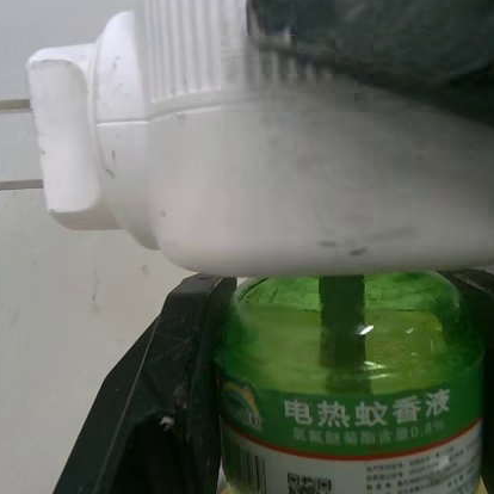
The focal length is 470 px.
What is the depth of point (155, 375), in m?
0.062
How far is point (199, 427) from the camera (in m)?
0.062
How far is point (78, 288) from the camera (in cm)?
18.7
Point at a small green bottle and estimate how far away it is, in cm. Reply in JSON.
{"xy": [351, 412], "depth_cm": 5.8}
